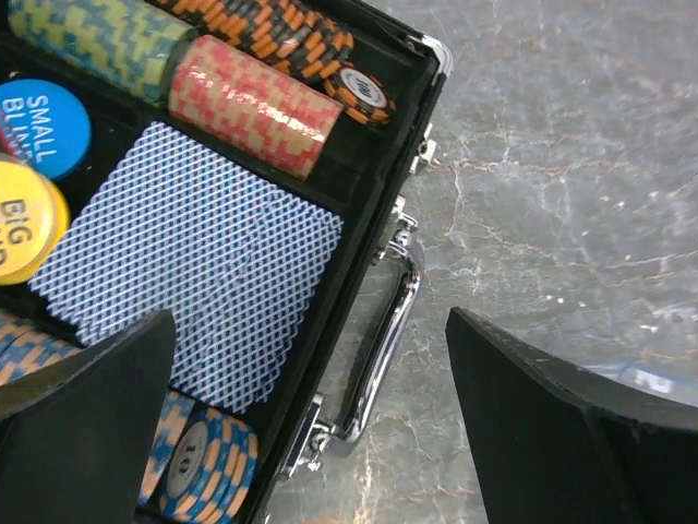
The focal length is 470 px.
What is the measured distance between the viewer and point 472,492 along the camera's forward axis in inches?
9.05

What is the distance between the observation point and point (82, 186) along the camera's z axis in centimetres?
19.9

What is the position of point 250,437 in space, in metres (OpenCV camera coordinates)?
(-0.037, 0.065, 0.172)

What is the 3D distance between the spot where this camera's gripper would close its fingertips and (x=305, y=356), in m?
0.04

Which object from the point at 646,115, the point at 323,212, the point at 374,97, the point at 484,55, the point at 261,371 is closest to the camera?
the point at 261,371

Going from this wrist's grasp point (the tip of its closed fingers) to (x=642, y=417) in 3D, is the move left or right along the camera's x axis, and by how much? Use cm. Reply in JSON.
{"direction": "right", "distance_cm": 5.5}

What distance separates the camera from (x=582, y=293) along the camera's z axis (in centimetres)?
27.3

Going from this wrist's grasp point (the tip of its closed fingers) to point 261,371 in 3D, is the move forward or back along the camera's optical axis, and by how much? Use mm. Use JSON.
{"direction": "forward", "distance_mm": 38}

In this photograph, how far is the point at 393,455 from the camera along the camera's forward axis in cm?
22.4

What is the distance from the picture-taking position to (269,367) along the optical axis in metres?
0.19

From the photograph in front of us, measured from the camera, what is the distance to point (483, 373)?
122 mm

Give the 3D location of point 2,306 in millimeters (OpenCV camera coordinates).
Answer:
(-131, 17, 168)

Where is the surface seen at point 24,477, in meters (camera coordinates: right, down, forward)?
(-0.050, 0.033, 0.069)

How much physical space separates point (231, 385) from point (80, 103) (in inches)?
5.58

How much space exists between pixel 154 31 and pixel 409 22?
15.6 centimetres

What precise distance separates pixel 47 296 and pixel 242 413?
87 millimetres

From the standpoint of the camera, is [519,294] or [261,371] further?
[519,294]

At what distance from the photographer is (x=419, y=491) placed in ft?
0.73

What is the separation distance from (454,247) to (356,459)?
0.12 metres

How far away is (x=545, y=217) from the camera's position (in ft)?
0.91

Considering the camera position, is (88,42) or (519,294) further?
(519,294)

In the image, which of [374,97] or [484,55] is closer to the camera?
[374,97]

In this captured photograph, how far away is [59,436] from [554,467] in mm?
88

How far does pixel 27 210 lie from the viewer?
17.7 cm

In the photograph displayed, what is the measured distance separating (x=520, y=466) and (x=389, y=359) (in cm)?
13.0

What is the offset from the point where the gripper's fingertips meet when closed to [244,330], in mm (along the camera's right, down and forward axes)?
(-30, 9, 40)

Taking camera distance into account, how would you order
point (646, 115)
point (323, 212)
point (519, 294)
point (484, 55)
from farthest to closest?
point (646, 115), point (484, 55), point (519, 294), point (323, 212)
